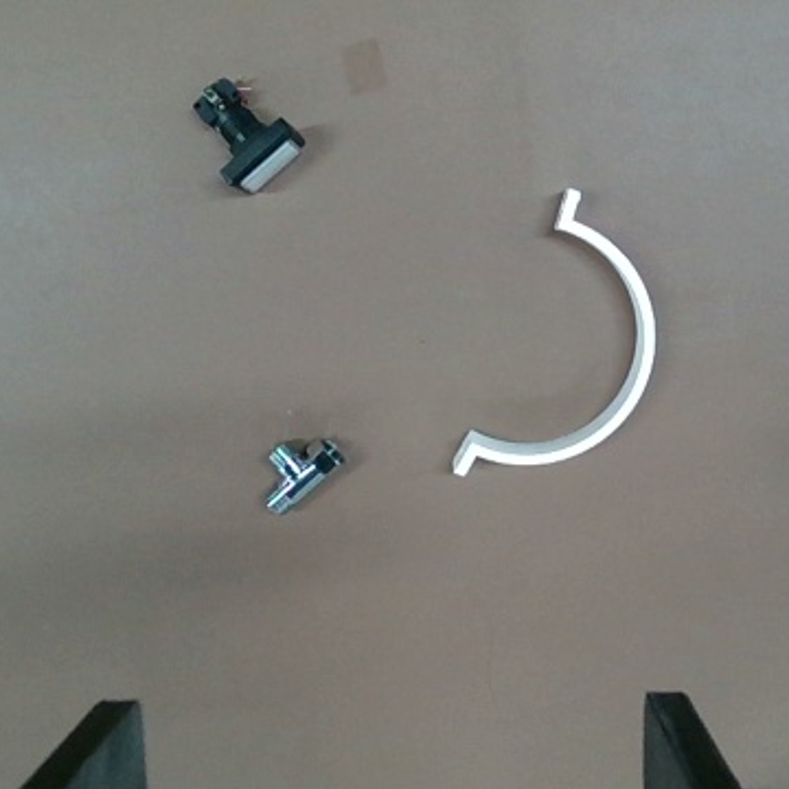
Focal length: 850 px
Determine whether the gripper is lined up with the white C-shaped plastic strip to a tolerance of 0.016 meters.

No

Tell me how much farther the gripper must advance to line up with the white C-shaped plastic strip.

0.391 meters in the pointing direction.

